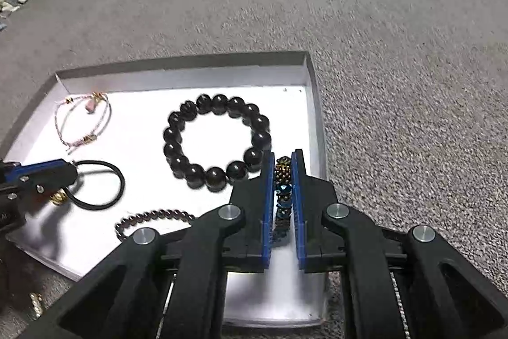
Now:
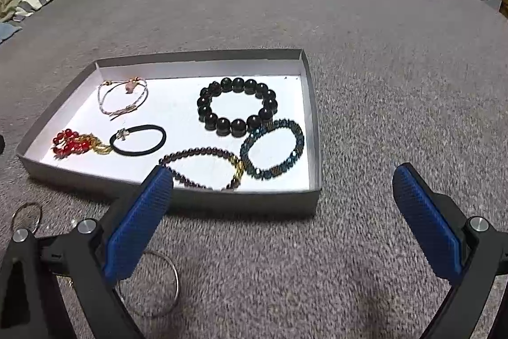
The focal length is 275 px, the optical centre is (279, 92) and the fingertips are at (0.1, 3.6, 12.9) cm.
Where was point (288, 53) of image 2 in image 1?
[289, 56]
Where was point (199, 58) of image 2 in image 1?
[174, 65]
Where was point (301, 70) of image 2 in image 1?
[306, 80]
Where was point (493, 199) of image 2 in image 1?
out of view
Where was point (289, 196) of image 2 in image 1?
[278, 328]
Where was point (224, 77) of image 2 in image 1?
[202, 93]
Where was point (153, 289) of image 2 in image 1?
out of view
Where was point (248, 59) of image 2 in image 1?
[235, 65]
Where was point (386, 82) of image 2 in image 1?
[421, 93]
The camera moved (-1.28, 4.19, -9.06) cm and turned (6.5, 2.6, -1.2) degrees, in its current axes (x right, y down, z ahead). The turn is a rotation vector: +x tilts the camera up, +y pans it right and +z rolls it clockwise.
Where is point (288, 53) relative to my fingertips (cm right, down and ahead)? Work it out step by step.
In image 1: (289, 56)
Lens distortion: small
Corrected for the turn = (289, 56) rotated by (-6.5, -2.6, 1.2) degrees = (277, 88)
Shift in y = 88 - 53 = 35 px
Pixels from centre = 88 - 92 = -4 px
Depth = (focal length * move down - pixels from centre * move ahead) / shift = (275 * 4.19 - (-4) * (-9.06)) / 35 = (1152.25 - 36.24) / 35 = 1116.01 / 35 = 31.9 cm
Right of the camera = (x - centre x) * depth / focal length = (288 - 279) * 31.9 / 275 = 1.0 cm
Down from the camera = (y - centre y) * depth / focal length = (53 - 92) * 31.9 / 275 = -4.5 cm
From the fingertips = (right, down, depth) - fingertips = (1.0, -4.5, 31.9) - (0.1, 3.6, 12.9) = (0.9, -8.1, 19.0) cm
Would closing now pinch that exact spot? no
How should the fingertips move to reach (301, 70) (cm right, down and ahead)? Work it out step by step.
In image 1: (306, 80)
Lens distortion: small
Corrected for the turn = (306, 80) rotated by (-6.5, -2.6, 1.2) degrees = (293, 112)
Shift in y = 112 - 70 = 42 px
Pixels from centre = 112 - 92 = 20 px
Depth = (focal length * move down - pixels from centre * move ahead) / shift = (275 * 4.19 - 20 * (-9.06)) / 42 = (1152.25 - (-181.2)) / 42 = 1333.45 / 42 = 31.7 cm
Right of the camera = (x - centre x) * depth / focal length = (301 - 279) * 31.7 / 275 = 2.5 cm
Down from the camera = (y - centre y) * depth / focal length = (70 - 92) * 31.7 / 275 = -2.5 cm
From the fingertips = (right, down, depth) - fingertips = (2.5, -2.5, 31.7) - (0.1, 3.6, 12.9) = (2.4, -6.1, 18.8) cm
Would closing now pinch that exact spot? no
